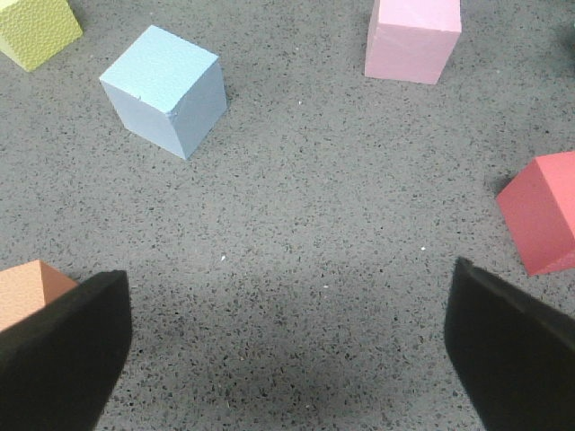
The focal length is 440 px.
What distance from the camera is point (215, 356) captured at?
281mm

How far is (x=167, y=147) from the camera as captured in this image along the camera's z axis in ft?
1.13

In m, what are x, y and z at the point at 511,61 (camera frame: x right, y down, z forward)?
(0.198, -0.119, 0.395)

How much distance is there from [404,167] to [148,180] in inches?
7.80

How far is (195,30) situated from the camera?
1.340 feet

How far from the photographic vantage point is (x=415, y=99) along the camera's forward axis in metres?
0.38

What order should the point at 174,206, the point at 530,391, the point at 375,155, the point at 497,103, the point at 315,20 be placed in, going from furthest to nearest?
the point at 315,20 → the point at 497,103 → the point at 375,155 → the point at 174,206 → the point at 530,391

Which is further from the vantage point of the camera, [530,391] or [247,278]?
[247,278]

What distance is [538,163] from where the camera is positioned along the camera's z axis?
0.917 feet

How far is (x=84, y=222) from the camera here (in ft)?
1.05

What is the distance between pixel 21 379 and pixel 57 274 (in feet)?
0.73

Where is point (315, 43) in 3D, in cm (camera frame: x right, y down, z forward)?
(2.5, -13.8, 40.2)

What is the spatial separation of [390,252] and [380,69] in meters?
0.16

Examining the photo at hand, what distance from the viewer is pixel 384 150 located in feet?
1.15

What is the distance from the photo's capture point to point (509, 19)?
0.42 meters

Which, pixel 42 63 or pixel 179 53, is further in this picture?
pixel 42 63

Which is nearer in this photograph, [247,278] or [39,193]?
[247,278]

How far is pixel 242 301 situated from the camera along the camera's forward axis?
0.30 m

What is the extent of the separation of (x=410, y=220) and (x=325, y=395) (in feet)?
0.44

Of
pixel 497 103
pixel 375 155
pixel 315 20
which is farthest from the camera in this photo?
pixel 315 20

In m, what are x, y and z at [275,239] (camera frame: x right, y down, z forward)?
(-0.009, 0.032, 0.317)

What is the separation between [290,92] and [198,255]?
160mm

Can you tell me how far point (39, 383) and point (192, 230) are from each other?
0.828 ft
